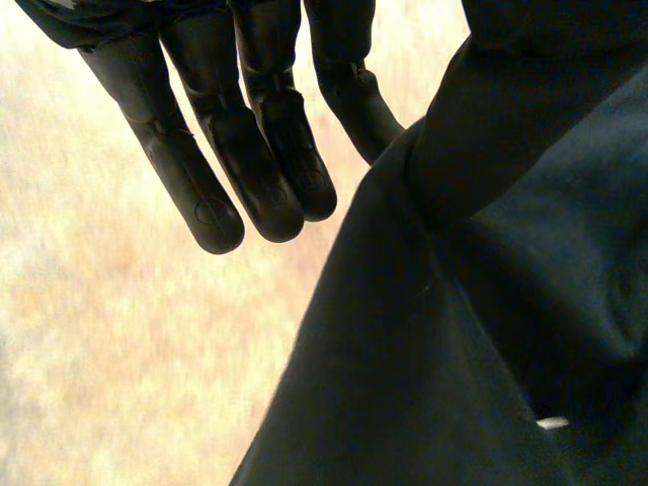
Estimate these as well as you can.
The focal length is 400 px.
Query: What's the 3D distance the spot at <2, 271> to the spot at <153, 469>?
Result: 35.5 cm
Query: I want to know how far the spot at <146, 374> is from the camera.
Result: 59.2 cm
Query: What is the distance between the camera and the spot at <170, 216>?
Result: 62.8 cm
